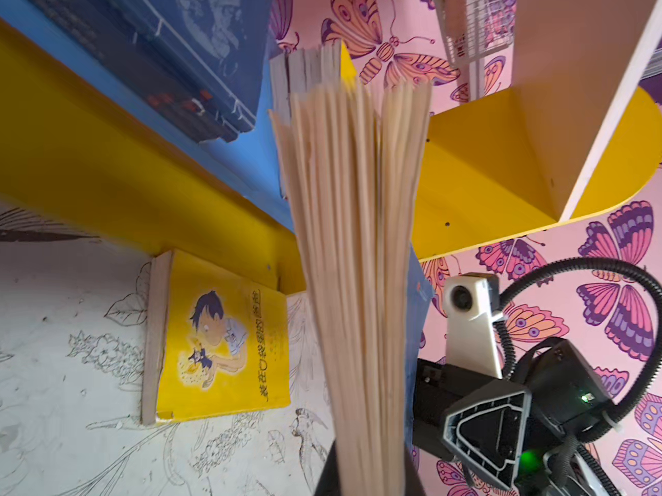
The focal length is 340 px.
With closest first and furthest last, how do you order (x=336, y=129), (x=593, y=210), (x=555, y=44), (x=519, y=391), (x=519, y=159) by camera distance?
(x=336, y=129) < (x=519, y=391) < (x=555, y=44) < (x=593, y=210) < (x=519, y=159)

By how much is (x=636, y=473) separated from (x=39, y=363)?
0.921m

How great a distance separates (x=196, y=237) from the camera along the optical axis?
1.330 ft

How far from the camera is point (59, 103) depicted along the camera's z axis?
298mm

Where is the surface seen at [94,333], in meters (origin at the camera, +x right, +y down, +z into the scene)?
(-0.179, 0.063, 0.286)

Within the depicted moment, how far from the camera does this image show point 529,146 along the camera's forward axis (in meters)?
0.433

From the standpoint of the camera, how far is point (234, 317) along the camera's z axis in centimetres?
41.6

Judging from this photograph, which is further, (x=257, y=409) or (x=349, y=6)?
(x=349, y=6)

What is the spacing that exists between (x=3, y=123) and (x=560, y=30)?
416 mm

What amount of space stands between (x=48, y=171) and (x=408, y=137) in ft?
0.991

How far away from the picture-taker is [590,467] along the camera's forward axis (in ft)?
1.049

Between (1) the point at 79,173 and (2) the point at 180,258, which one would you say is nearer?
(1) the point at 79,173

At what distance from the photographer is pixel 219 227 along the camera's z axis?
1.460 feet

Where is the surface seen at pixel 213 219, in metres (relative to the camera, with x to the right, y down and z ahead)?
(-0.138, -0.031, 0.438)

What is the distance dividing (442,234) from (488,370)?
21.2 cm

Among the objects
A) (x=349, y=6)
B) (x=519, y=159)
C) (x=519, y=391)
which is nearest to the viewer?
(x=519, y=391)

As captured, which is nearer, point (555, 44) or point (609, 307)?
point (555, 44)

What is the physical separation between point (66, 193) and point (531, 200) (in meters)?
0.467

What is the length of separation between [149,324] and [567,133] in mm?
416

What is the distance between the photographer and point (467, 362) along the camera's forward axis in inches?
10.94

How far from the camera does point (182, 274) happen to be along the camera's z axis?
35.1cm

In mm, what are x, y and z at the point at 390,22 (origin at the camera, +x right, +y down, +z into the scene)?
(107, -367, 609)

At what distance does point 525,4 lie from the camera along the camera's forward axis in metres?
0.340
